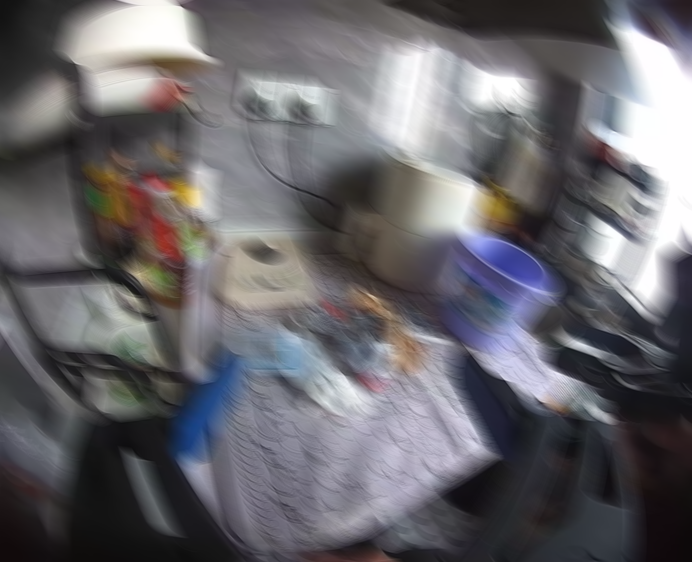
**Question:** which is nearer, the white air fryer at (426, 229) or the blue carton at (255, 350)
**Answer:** the blue carton

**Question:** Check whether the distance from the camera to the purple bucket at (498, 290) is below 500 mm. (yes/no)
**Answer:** yes

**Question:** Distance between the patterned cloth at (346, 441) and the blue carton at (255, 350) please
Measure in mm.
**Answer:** 163 mm

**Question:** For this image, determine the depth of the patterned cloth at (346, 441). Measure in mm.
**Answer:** 274 mm

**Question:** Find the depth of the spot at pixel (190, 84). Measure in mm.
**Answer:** 357 mm

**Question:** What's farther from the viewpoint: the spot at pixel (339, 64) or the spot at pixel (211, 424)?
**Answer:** the spot at pixel (339, 64)

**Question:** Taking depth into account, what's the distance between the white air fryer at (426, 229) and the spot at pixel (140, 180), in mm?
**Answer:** 573 mm

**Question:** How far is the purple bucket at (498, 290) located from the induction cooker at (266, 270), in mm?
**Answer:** 407 mm

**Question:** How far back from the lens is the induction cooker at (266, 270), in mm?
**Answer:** 491 mm

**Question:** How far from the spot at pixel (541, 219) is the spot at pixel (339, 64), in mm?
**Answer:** 833 mm

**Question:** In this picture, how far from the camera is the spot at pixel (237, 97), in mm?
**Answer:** 413 mm

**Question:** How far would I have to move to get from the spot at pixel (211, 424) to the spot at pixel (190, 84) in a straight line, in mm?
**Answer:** 577 mm

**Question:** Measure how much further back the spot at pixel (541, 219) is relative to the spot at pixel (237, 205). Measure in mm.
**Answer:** 209 mm

